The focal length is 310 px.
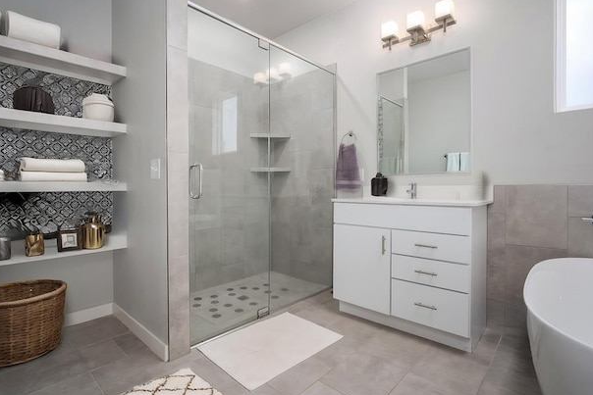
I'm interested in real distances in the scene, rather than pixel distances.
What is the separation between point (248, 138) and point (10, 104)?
1.51 meters

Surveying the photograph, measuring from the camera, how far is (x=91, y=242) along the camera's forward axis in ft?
6.67

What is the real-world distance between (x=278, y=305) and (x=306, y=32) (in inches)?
108

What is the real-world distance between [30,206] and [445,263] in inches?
106

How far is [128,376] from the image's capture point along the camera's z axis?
160cm

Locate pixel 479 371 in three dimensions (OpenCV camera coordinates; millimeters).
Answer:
(985, 941, 1682)

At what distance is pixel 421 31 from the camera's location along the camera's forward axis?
2.41 m

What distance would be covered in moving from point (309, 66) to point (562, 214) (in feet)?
7.15

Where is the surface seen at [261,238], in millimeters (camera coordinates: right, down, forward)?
(-281, 330, 2465)

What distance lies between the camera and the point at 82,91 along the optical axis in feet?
7.30

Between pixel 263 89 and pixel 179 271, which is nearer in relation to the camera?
pixel 179 271

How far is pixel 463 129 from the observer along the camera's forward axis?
7.49ft

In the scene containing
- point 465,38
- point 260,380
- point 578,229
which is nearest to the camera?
point 260,380

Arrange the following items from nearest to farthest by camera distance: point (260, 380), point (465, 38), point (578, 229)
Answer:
point (260, 380)
point (578, 229)
point (465, 38)

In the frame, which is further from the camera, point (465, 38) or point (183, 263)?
point (465, 38)

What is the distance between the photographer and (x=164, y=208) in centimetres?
176

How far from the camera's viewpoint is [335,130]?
9.97 feet

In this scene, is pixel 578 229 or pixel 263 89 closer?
pixel 578 229

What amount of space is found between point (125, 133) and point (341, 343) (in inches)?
80.6

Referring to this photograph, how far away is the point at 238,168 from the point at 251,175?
0.47 ft

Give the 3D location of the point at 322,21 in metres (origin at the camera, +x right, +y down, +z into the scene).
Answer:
(0.26, -1.79, 3.15)

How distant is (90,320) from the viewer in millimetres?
2264

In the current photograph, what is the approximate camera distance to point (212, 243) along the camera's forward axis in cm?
211
